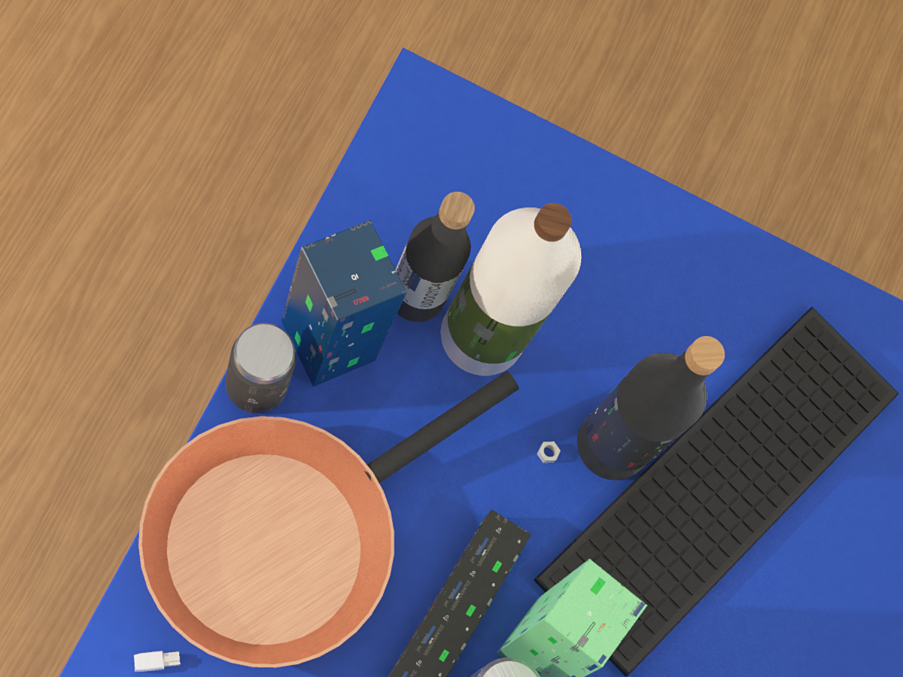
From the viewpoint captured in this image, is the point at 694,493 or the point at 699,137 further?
the point at 699,137

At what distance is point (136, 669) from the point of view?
5.124 feet

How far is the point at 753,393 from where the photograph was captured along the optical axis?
69.35 inches

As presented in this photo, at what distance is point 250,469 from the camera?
5.415ft

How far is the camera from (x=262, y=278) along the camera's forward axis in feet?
8.079

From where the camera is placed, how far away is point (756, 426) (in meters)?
1.750

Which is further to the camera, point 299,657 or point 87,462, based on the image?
point 87,462

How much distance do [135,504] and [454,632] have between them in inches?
33.24

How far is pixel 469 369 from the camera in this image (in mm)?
1721

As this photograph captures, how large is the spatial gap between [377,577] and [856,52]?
5.083 ft

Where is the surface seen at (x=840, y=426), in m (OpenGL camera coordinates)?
(0.407, -0.092, -1.768)

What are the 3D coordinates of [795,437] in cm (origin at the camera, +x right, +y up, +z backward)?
(35.8, -10.3, -175.7)

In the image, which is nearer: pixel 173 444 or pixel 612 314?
pixel 612 314

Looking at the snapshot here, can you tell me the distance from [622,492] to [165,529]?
458mm

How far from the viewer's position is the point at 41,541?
7.491ft

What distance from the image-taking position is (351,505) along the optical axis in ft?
5.430

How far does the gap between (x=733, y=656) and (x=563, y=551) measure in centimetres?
20.0
